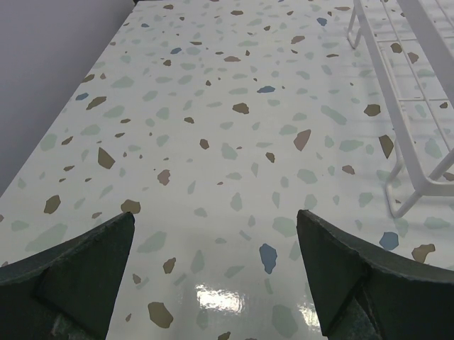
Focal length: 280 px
### How much reach is still needed along the approach axis to get level with the dish rack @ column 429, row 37?
8.4 centimeters

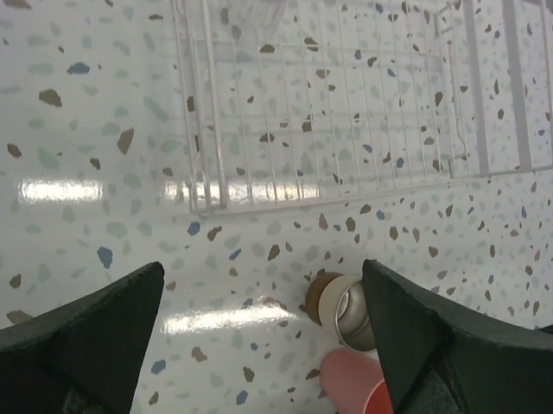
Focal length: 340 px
### How much reach is still needed along the approach axis to get level with the dish rack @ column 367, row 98?
33.3 centimeters

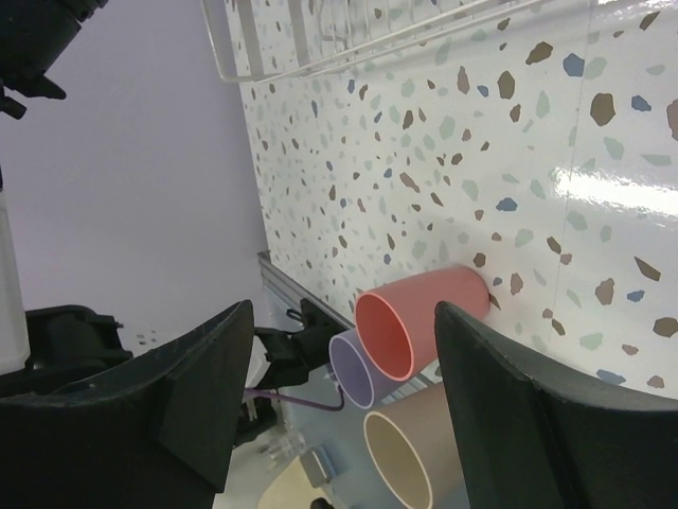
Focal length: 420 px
### How much reach is still needed along the approach axis to get level with the larger beige cup @ column 408, row 434?
1.9 centimeters

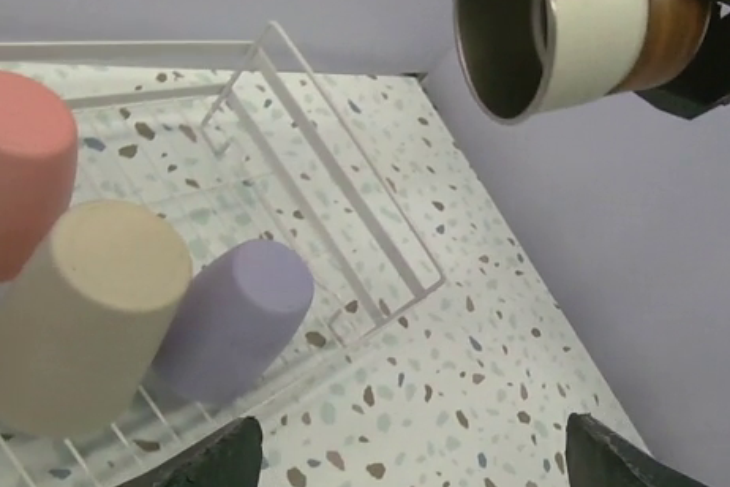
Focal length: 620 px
### How much reach is still needed along the approach axis to get level with the larger beige cup @ column 62, row 356?
9.8 centimeters

